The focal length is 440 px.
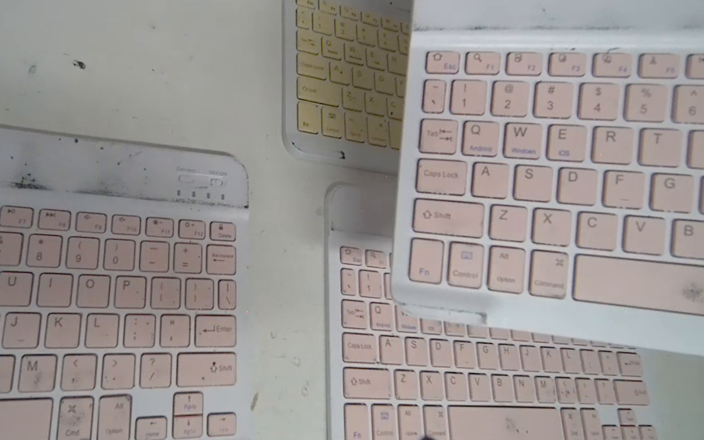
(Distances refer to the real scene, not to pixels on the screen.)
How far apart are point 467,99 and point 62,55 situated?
203 millimetres

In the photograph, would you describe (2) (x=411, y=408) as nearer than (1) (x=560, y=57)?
No

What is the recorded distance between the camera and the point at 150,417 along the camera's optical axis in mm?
184

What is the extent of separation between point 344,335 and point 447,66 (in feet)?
0.447

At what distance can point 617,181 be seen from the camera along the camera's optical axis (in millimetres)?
205

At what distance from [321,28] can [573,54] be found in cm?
14.3

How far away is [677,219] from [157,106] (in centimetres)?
23.5

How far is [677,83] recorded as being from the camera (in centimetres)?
20.7

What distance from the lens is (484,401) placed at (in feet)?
0.929

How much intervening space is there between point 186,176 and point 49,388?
111 mm

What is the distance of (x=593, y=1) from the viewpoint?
211 millimetres

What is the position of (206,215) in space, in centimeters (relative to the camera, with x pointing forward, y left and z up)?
(22.0, 7.7, 0.2)

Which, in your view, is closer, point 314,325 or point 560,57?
point 560,57

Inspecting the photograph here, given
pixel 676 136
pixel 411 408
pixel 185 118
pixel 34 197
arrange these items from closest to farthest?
pixel 34 197
pixel 676 136
pixel 185 118
pixel 411 408

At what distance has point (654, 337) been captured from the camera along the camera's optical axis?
19.7 cm

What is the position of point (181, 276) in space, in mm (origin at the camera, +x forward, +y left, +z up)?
(207, 85, -26)

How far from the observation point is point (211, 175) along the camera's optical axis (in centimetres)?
22.6

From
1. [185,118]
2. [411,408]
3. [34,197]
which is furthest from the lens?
[411,408]

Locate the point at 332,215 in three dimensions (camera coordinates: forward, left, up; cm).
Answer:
(26.0, 1.3, 0.3)

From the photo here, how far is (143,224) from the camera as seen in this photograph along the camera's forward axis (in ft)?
0.666

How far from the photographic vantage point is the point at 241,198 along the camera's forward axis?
23.2 centimetres

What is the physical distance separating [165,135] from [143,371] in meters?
0.114

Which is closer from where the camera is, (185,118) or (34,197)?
(34,197)
